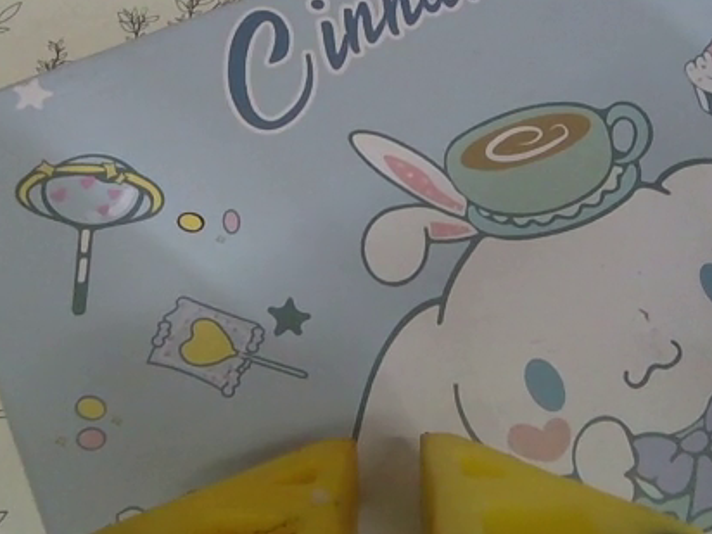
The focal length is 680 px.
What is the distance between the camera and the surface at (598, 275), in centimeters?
11.2 centimeters or so.
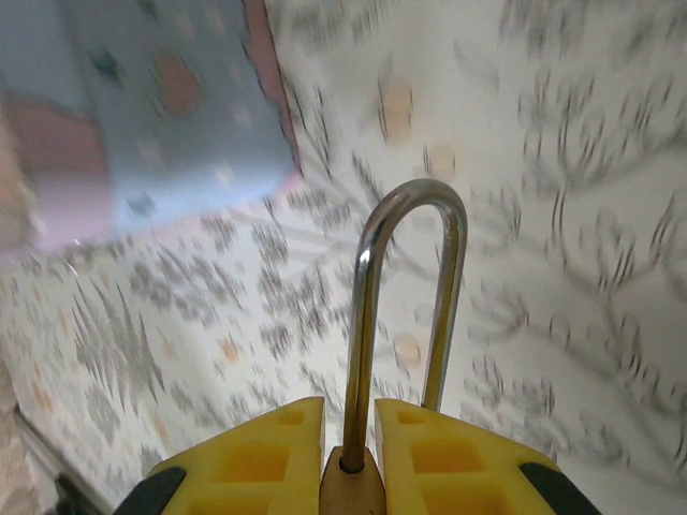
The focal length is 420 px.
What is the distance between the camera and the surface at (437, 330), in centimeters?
9.4 centimeters or so.
